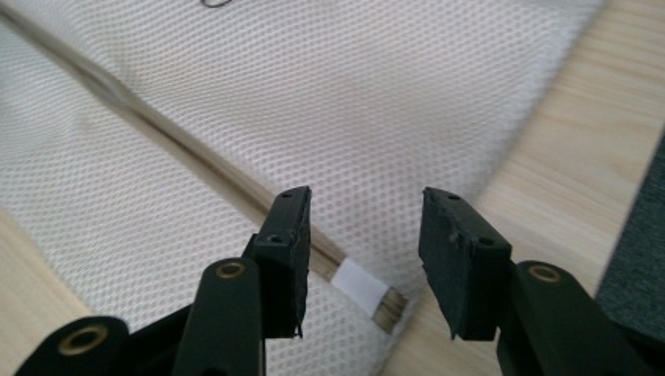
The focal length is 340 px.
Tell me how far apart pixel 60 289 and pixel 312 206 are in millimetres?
138

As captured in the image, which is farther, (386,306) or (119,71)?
(119,71)

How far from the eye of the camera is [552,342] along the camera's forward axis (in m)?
0.051

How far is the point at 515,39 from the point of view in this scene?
175mm

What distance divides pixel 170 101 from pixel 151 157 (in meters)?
0.036

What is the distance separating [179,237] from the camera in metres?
0.170

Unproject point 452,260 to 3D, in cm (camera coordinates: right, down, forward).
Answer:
(2.9, 1.7, 8.0)

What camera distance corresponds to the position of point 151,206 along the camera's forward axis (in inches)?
7.01

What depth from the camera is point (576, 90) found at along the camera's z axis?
0.163 metres

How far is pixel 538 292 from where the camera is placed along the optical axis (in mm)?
61

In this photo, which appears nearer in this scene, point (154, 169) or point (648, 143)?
point (648, 143)

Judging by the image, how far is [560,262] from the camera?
0.143 metres

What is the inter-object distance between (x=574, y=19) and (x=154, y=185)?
0.772 ft

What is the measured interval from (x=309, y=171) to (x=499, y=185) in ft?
0.293

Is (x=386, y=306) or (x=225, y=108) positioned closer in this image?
(x=386, y=306)

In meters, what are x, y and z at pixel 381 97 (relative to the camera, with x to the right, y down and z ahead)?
(0.026, -0.047, 0.179)

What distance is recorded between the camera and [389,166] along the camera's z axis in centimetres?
16.3

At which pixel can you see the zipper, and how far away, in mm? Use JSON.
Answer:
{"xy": [181, 144], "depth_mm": 188}
